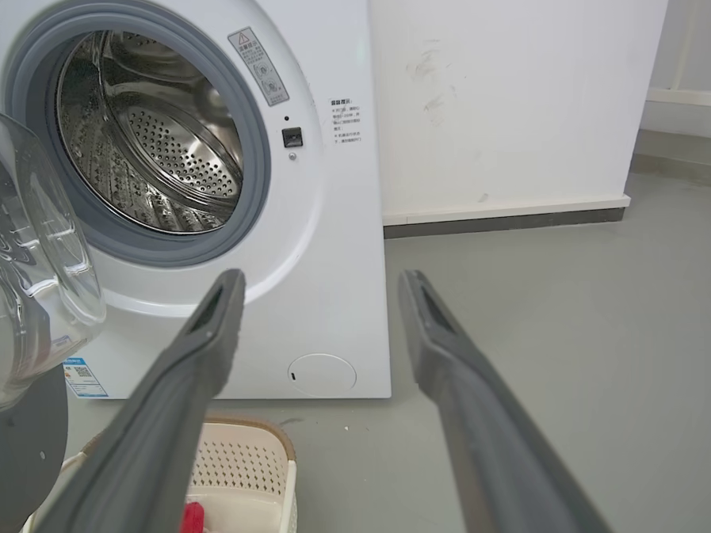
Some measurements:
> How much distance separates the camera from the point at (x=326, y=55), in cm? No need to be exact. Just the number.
39
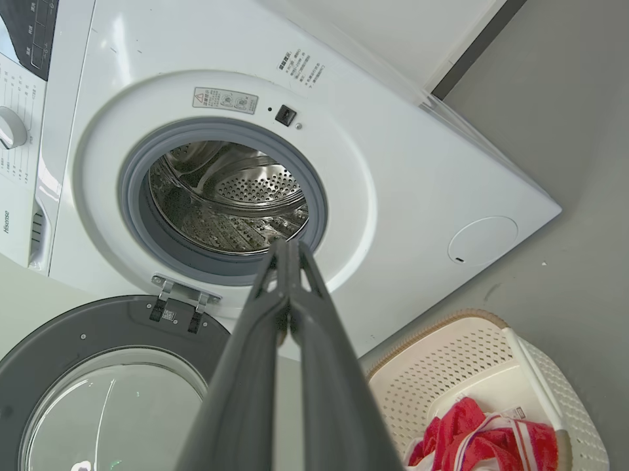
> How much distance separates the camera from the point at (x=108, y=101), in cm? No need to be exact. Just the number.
38
